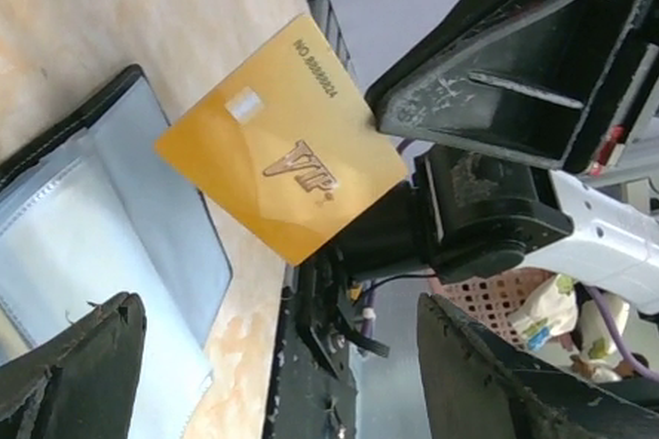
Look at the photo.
Tell me the distance from the viewpoint to the gold credit card.
1) 0.318 meters
2) 0.189 meters
Answer: 2
For my lab report, what is the width of the gold credit card?
1) 0.053 meters
2) 0.030 meters
Answer: 1
